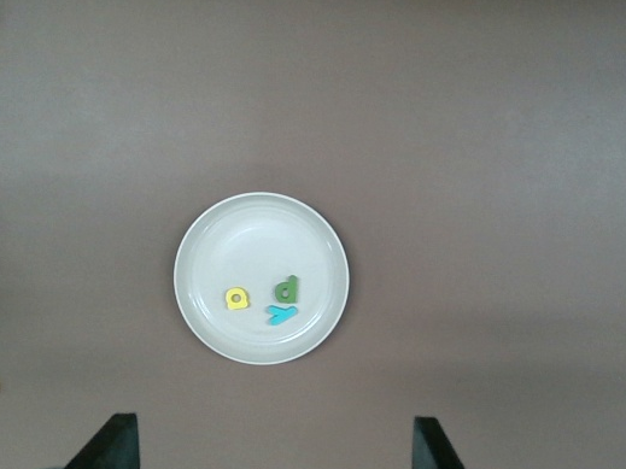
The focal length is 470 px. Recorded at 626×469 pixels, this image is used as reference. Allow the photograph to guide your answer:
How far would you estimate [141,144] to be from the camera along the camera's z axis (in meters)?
0.541

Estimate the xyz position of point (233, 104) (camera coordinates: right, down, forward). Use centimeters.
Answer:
(-9.1, -14.8, 53.8)

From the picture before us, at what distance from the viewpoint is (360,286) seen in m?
0.551

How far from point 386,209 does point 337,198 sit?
0.059 meters

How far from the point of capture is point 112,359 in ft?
1.831

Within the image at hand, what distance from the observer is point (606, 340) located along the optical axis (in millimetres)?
555

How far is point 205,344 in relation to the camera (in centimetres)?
53.2

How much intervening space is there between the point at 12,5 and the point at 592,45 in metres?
0.655

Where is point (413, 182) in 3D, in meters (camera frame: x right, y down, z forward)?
(0.115, -0.059, 0.543)

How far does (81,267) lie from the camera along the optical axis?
55.0cm

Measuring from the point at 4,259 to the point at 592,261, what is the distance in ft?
2.296

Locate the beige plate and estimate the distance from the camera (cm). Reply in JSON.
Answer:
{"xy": [211, 242], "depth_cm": 53.9}

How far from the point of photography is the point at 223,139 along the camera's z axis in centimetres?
54.0

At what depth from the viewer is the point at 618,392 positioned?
22.02 inches

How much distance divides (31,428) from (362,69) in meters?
0.591
